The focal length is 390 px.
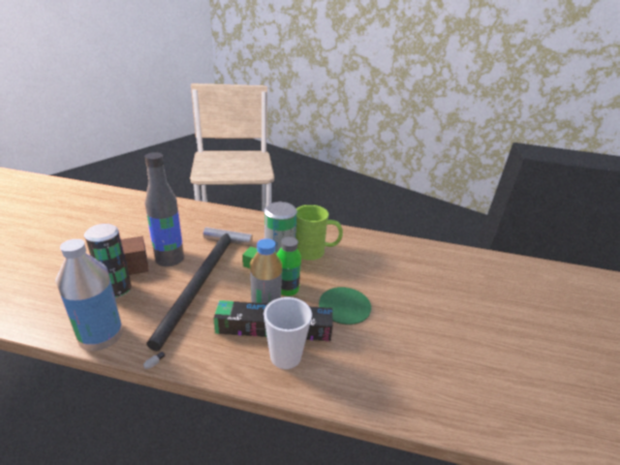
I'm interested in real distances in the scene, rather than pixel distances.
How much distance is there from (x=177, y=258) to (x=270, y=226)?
20.8 centimetres

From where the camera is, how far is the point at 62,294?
561mm

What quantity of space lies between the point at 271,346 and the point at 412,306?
0.998ft

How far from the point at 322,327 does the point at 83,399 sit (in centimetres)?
126.2

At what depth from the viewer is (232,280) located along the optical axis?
78.5 cm

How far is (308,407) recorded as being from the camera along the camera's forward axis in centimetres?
56.1

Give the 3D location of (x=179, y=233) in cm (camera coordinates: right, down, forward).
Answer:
(-26.5, 0.3, 79.4)

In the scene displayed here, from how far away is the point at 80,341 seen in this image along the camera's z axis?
61.0 centimetres

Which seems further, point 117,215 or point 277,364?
point 117,215

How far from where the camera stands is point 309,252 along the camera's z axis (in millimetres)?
848

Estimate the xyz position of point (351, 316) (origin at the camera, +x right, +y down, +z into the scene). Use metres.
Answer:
(0.075, 0.154, 0.716)

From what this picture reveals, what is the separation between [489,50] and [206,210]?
229.2 cm

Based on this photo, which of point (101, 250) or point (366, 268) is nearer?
point (101, 250)

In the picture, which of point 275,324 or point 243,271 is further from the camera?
point 243,271

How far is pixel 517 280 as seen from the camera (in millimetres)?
847

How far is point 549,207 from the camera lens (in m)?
1.468

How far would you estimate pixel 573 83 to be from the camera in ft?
7.500
